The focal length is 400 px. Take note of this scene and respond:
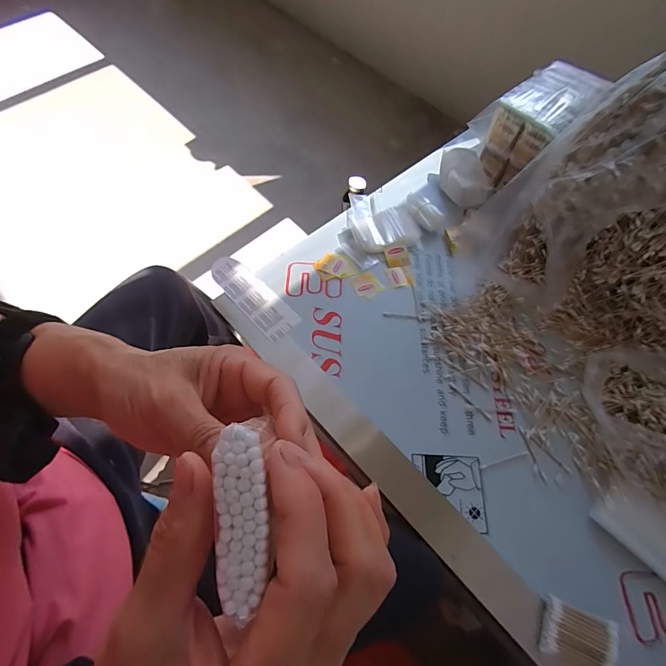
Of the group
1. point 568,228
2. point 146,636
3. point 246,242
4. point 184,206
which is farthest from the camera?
point 184,206

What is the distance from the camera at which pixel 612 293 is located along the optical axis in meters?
0.604

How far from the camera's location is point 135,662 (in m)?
0.123

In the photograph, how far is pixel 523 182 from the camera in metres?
0.637

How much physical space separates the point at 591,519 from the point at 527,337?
0.258 m

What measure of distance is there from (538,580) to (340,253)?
537 mm

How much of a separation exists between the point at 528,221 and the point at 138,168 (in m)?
1.608

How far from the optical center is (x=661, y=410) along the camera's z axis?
0.524 m

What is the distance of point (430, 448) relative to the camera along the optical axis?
1.766 ft

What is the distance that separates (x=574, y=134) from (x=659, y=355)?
334 mm

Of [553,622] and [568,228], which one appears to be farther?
[568,228]

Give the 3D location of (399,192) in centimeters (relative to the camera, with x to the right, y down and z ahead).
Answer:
(13.1, -27.4, 77.5)

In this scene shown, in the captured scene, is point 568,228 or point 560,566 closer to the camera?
point 560,566

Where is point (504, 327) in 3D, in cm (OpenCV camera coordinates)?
(26.8, -0.9, 61.8)

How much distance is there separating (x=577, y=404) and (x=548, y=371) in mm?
60

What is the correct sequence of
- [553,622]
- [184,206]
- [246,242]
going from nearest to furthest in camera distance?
[553,622] < [246,242] < [184,206]

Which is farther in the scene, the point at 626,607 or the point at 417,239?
the point at 417,239

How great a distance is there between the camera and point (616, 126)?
55.3cm

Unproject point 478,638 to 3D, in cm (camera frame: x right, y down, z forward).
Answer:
(29.3, 61.5, 79.7)

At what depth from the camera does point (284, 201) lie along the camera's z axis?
1.370m

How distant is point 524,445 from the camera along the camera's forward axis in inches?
21.34

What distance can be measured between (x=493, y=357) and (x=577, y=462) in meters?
0.173

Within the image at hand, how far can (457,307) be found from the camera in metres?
0.633
